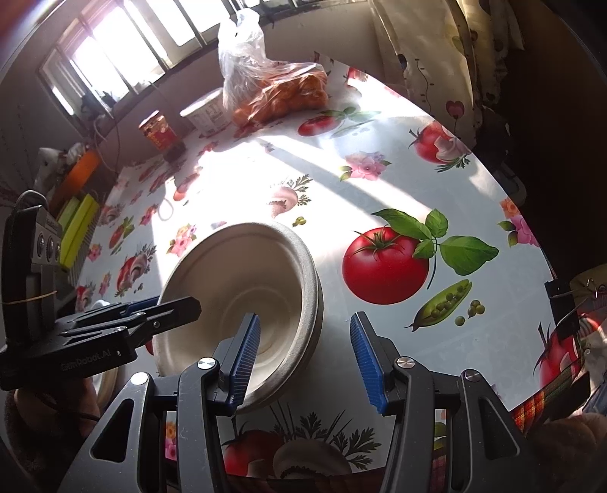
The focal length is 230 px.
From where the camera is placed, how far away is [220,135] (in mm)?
445

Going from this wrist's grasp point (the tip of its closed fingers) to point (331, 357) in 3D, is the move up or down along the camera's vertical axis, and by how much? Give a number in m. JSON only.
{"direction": "down", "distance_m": 0.033}

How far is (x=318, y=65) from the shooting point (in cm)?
33.3

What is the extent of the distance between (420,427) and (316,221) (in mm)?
192

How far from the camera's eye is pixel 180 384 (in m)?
0.06

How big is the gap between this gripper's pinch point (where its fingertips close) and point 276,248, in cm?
5.2

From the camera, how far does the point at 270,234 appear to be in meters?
0.15

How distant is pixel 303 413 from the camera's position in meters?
0.14

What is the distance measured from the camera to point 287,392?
0.487 feet

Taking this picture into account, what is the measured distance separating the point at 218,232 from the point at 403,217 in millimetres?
152

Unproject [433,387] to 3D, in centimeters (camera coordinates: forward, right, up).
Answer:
(6.2, 4.5, -4.4)

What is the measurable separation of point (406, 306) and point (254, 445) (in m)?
0.15

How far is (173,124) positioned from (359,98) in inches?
23.92

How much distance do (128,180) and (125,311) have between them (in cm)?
65.2

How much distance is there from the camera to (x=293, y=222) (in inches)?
9.01

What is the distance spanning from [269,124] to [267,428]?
44.4cm

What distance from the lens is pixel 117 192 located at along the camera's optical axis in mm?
524

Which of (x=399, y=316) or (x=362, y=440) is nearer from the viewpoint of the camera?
(x=362, y=440)

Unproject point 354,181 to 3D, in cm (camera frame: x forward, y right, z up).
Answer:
(22.7, 5.3, 7.8)

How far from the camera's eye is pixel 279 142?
32.5cm

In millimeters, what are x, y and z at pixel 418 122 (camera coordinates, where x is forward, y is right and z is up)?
(231, 145, 170)

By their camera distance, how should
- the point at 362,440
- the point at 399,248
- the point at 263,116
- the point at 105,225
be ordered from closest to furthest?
the point at 362,440 < the point at 399,248 < the point at 263,116 < the point at 105,225

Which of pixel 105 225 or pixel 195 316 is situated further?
pixel 105 225

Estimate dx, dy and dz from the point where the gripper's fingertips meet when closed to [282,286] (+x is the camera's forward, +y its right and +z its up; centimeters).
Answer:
(3.6, -1.6, 1.6)

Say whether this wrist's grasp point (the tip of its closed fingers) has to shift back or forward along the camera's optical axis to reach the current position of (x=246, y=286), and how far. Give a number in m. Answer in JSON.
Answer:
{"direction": "forward", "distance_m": 0.049}

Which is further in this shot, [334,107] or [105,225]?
[105,225]

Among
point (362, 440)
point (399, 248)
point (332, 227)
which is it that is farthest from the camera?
point (332, 227)
